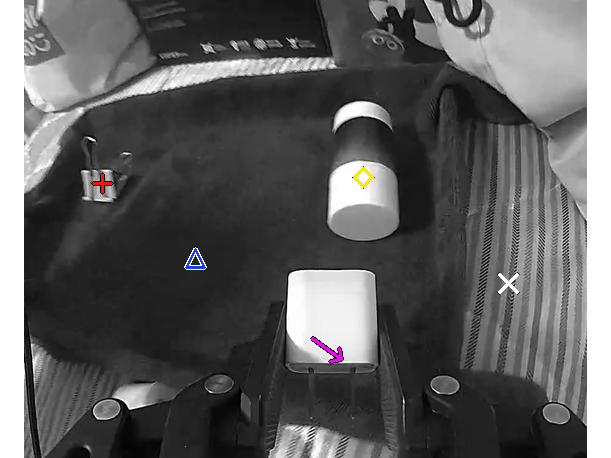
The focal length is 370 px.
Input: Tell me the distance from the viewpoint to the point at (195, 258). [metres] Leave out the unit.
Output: 0.222
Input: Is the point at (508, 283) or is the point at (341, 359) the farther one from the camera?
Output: point at (508, 283)
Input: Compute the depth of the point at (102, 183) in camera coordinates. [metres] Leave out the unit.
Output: 0.268
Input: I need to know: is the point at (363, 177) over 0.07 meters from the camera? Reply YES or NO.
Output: YES
